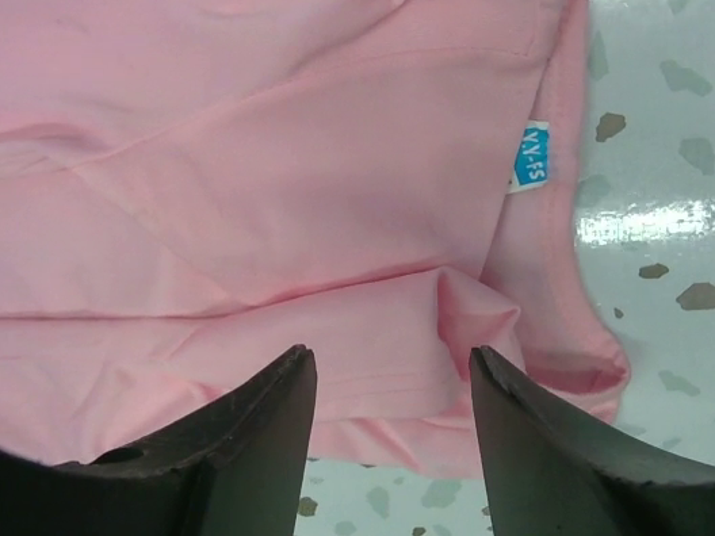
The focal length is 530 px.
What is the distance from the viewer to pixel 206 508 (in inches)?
2.59

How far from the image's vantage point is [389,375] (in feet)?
0.71

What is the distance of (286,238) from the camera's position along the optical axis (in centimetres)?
22.8

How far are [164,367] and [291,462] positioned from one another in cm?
17.0

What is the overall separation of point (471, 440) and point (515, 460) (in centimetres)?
15.9

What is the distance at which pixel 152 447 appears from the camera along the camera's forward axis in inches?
3.10

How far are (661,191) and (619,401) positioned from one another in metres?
0.09

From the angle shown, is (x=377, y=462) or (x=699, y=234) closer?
(x=699, y=234)

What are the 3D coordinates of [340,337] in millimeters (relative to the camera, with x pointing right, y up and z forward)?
(-7, -29, 224)

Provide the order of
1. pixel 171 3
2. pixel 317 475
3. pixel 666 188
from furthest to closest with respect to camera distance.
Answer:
pixel 317 475 → pixel 171 3 → pixel 666 188

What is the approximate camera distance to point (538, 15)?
0.18m

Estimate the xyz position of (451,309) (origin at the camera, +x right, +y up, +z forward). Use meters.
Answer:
(0.037, -0.016, 0.207)

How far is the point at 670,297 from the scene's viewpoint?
19.7 centimetres

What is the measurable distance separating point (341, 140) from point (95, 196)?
0.389 ft

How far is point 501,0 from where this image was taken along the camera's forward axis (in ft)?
0.58

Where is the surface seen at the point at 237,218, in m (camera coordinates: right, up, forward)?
(-0.050, 0.021, 0.230)

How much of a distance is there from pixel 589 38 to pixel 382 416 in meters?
0.16

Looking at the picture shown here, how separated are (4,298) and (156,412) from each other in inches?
4.01

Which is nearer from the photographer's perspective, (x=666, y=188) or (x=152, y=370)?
(x=666, y=188)

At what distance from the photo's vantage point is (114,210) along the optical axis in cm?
24.7

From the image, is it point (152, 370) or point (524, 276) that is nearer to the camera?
point (524, 276)

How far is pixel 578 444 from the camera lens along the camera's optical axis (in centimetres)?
7.6

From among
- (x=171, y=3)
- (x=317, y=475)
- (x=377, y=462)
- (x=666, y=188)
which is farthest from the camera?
(x=317, y=475)
